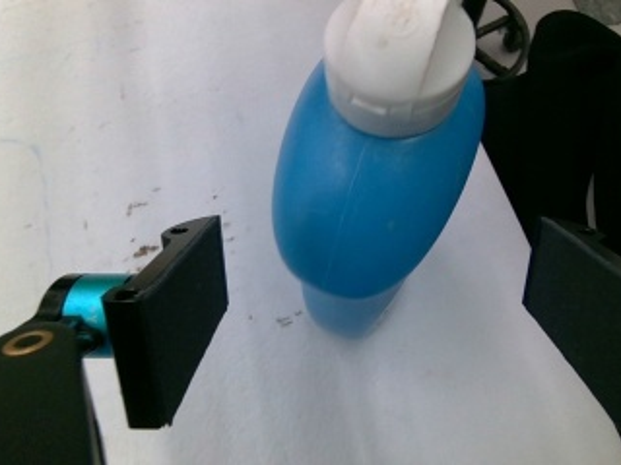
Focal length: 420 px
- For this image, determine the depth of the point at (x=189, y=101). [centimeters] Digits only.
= 31.8
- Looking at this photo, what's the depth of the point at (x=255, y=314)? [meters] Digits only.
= 0.263
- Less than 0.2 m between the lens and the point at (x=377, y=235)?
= yes
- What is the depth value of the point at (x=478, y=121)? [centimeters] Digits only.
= 10.5
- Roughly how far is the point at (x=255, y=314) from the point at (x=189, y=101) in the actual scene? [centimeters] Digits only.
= 16.7
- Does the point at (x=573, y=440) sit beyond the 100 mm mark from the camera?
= yes
